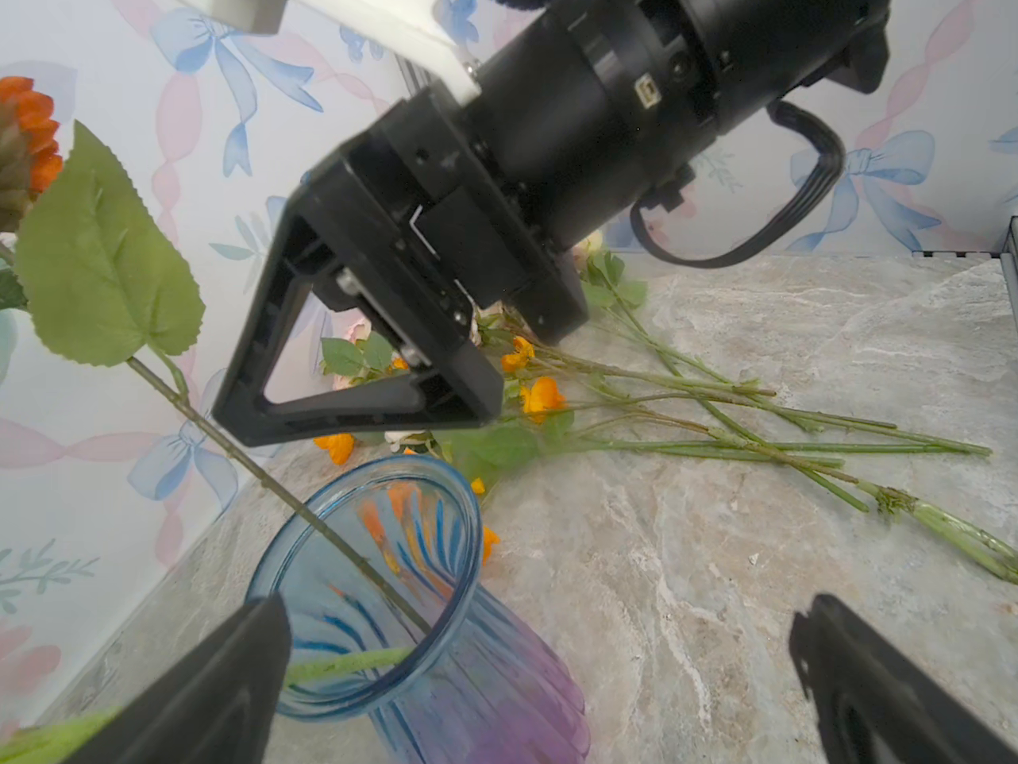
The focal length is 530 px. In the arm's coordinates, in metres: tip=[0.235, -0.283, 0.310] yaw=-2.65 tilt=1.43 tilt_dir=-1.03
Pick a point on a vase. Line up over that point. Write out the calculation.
Vase: pixel (477, 708)
Spot straight below the gripper: below the image
Error right in the image ≈ -0.077 m
Error up in the image ≈ 0.055 m
Image right, in the arm's axes = (cos(yaw), sin(yaw)) = (cos(-2.65), sin(-2.65)) = (-0.882, -0.472)
Image up, in the arm's axes = (-sin(yaw), cos(yaw)) = (0.472, -0.882)
Move = error right * image right + error up * image up = -0.077 * (-0.882, -0.472) + 0.055 * (0.472, -0.882) = (0.094, -0.012) m
New position = tip + move = (0.235, -0.283) + (0.094, -0.012) = (0.329, -0.295) m
Distance to move = sqrt(0.094^2 + (-0.012)^2) = 0.095 m
Lined up to begin with (within 0.02 m)? 0.095 >= 0.02, so no
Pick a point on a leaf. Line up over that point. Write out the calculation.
Leaf: pixel (106, 280)
Spot straight below the gripper: below the image
Error right in the image ≈ -0.182 m
Error up in the image ≈ 0.149 m
Image right, in the arm's axes = (cos(yaw), sin(yaw)) = (cos(-2.65), sin(-2.65)) = (-0.882, -0.472)
Image up, in the arm's axes = (-sin(yaw), cos(yaw)) = (0.472, -0.882)
Move = error right * image right + error up * image up = -0.182 * (-0.882, -0.472) + 0.149 * (0.472, -0.882) = (0.231, -0.046) m
New position = tip + move = (0.235, -0.283) + (0.231, -0.046) = (0.466, -0.329) m
Distance to move = sqrt(0.231^2 + (-0.046)^2) = 0.236 m
Lined up to begin with (within 0.02 m)? 0.236 >= 0.02, so no
